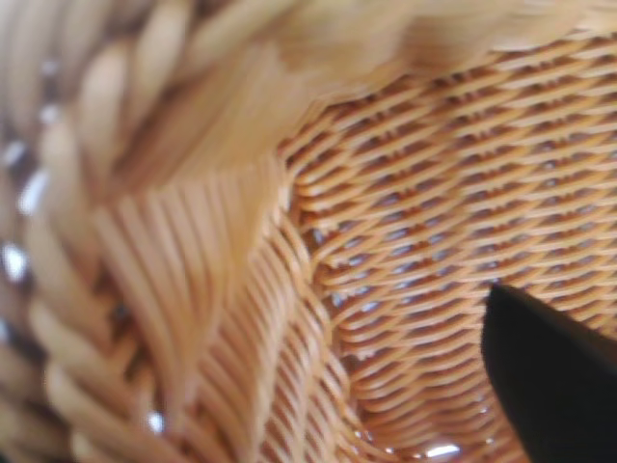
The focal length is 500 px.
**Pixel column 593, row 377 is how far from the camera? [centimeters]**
About 8.2 centimeters.

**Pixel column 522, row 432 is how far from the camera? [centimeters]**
About 10.8 centimeters.

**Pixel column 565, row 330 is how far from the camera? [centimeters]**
About 9.5 centimeters.

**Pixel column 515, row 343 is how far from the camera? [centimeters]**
About 10.8 centimeters.

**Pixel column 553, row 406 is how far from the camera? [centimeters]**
About 9.5 centimeters.

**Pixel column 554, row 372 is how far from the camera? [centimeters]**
About 9.4 centimeters.

